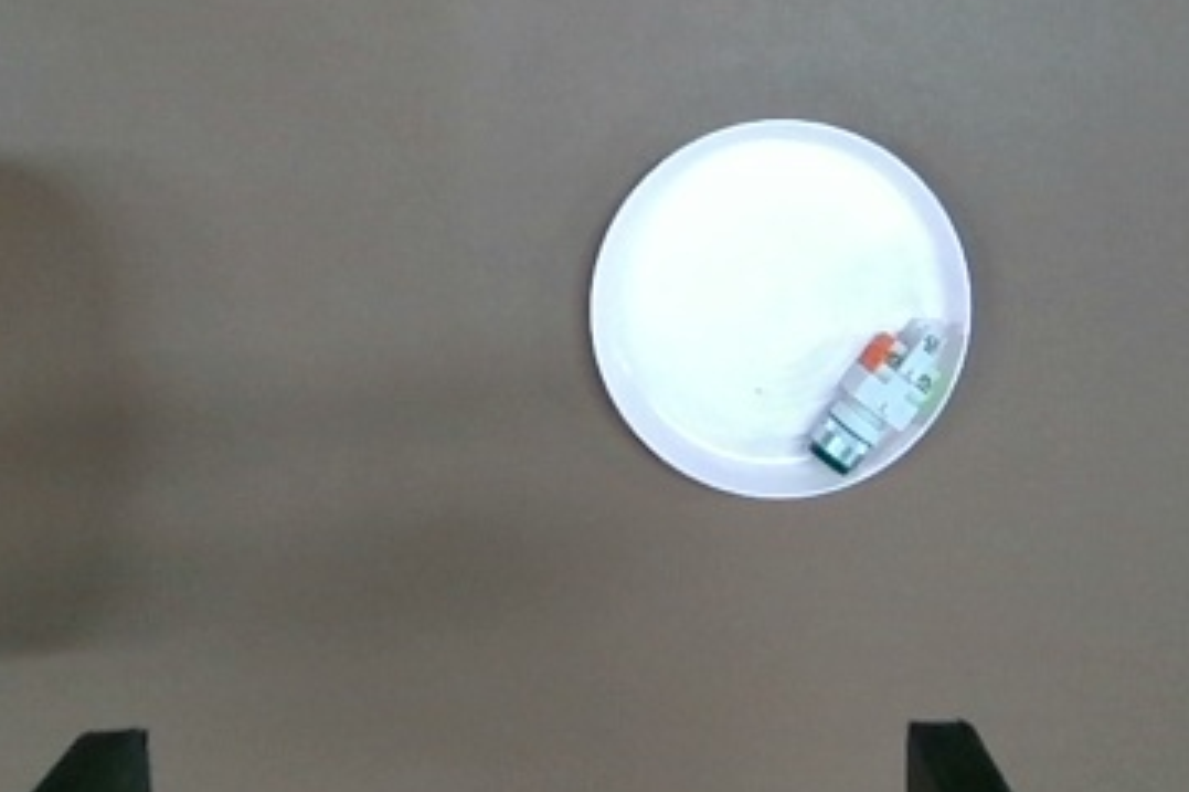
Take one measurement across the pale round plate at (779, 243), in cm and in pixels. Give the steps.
Real size ≈ 18.5 cm
Opposite edges: (779, 120), (779, 498)
Apparent size = 498 - 120 = 378 px
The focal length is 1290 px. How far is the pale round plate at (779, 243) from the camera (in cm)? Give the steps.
Depth = focal length * real size / apparent size = 1290 * 18.5 / 378 = 63.1 cm
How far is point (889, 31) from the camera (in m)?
0.627
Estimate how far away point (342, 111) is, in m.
0.635
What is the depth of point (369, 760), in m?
0.662
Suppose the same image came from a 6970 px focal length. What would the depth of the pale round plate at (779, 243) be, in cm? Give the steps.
Depth = focal length * real size / apparent size = 6970 * 18.5 / 378 = 341.1 cm
